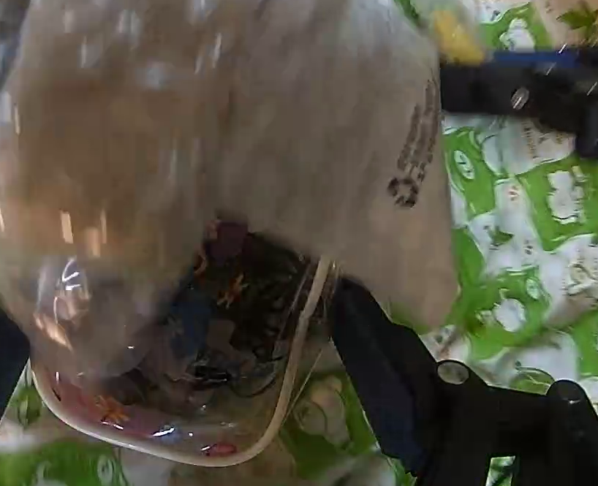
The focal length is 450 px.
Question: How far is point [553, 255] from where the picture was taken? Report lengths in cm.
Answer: Around 18.2 centimetres

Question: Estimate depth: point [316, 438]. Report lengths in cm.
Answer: Around 14.6 centimetres

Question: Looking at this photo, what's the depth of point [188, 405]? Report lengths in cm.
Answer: Around 10.0 centimetres

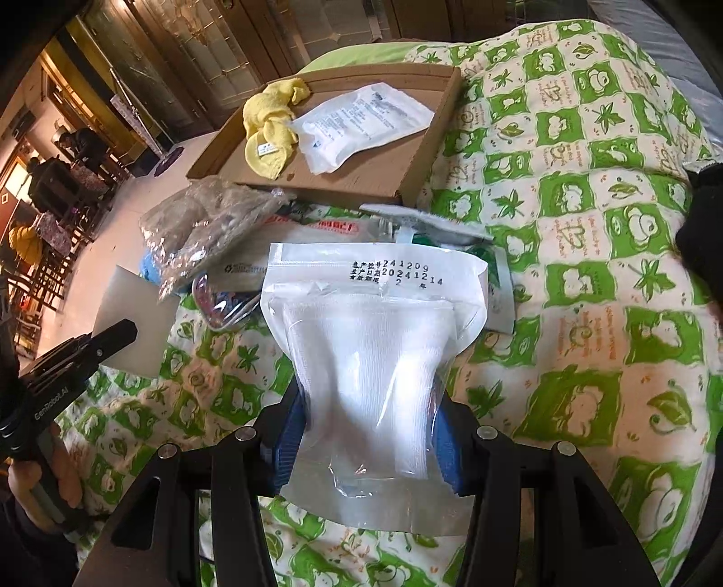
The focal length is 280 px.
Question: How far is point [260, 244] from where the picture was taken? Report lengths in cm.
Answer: Around 18.2 centimetres

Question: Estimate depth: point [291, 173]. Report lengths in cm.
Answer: Around 26.3 centimetres

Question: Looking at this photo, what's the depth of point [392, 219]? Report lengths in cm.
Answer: Around 19.5 centimetres

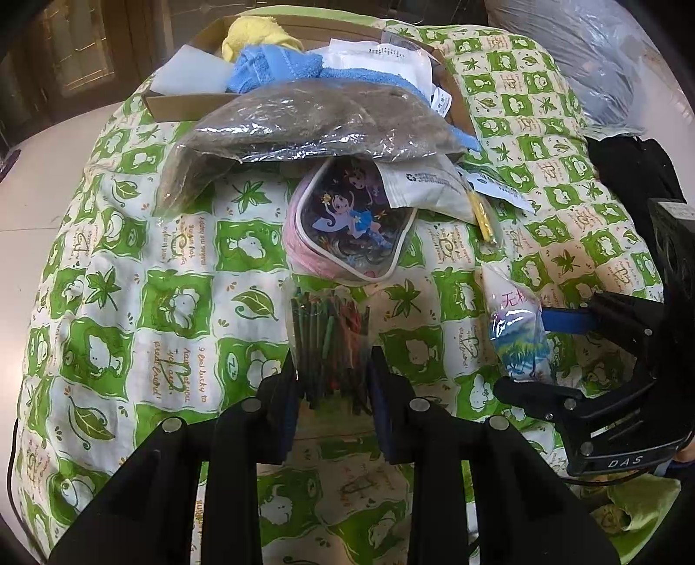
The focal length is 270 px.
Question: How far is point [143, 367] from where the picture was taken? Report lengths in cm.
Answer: Around 10.0 centimetres

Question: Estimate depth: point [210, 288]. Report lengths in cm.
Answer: Around 13.5 centimetres

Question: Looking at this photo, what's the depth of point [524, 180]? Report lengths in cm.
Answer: Around 22.9 centimetres

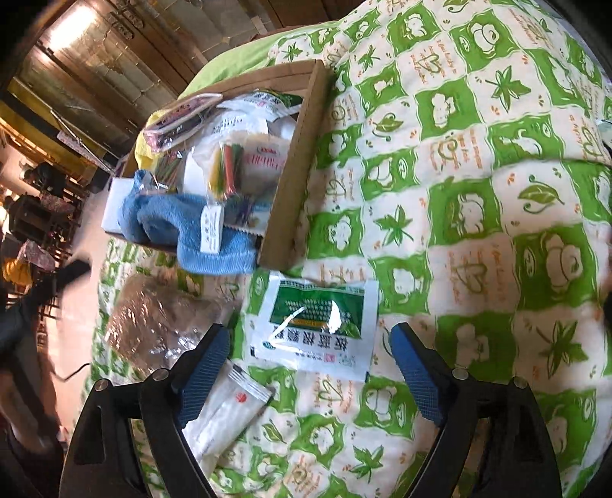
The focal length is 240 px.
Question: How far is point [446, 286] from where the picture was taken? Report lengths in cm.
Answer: Around 11.2 centimetres

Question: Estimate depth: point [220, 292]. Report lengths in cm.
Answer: Around 18.4 centimetres

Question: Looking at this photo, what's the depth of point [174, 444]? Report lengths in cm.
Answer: Around 4.0 centimetres

